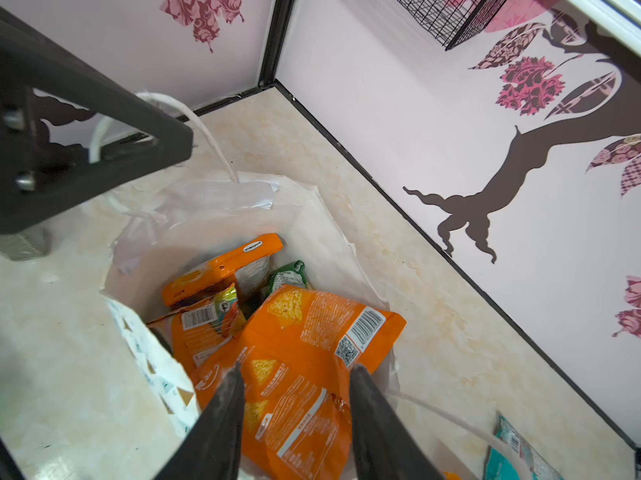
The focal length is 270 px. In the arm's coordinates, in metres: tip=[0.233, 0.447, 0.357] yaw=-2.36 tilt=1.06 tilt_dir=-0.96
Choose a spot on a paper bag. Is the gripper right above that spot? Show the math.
Paper bag: pixel (213, 216)
Where the gripper would land: (219, 403)
Error right in the image ≈ -0.041 m
Error up in the image ≈ 0.145 m
Image right, in the arm's axes = (cos(yaw), sin(yaw)) = (cos(-2.36), sin(-2.36)) = (-0.710, -0.704)
Image up, in the arm's axes = (-sin(yaw), cos(yaw)) = (0.704, -0.710)
Move = error right × image right + error up × image up = -0.041 × (-0.710, -0.704) + 0.145 × (0.704, -0.710) = (0.131, -0.074) m
New position = tip + move = (0.233, 0.447) + (0.131, -0.074) = (0.364, 0.373) m
Length of the move = √(0.131² + (-0.074)²) = 0.150 m
Lined up (within 0.02 m)? 0.150 ≥ 0.02, so no
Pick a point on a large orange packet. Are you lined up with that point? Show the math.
Large orange packet: pixel (309, 328)
Where the gripper would land: (219, 403)
Error right in the image ≈ 0.048 m
Error up in the image ≈ 0.044 m
Image right, in the arm's axes = (cos(yaw), sin(yaw)) = (cos(-2.36), sin(-2.36)) = (-0.710, -0.704)
Image up, in the arm's axes = (-sin(yaw), cos(yaw)) = (0.704, -0.710)
Move = error right × image right + error up × image up = 0.048 × (-0.710, -0.704) + 0.044 × (0.704, -0.710) = (-0.003, -0.065) m
New position = tip + move = (0.233, 0.447) + (-0.003, -0.065) = (0.230, 0.382) m
Length of the move = √((-0.003)² + (-0.065)²) = 0.065 m
Lined up (within 0.02 m)? 0.065 ≥ 0.02, so no
